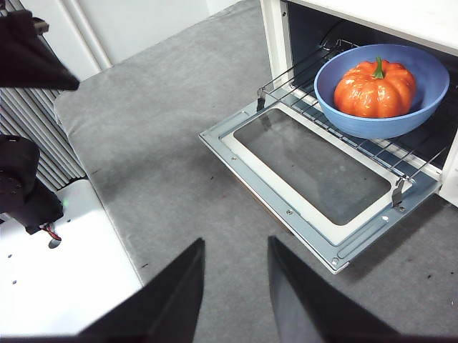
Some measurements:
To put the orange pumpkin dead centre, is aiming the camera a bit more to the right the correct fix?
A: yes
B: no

A

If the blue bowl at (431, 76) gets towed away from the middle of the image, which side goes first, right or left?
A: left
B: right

B

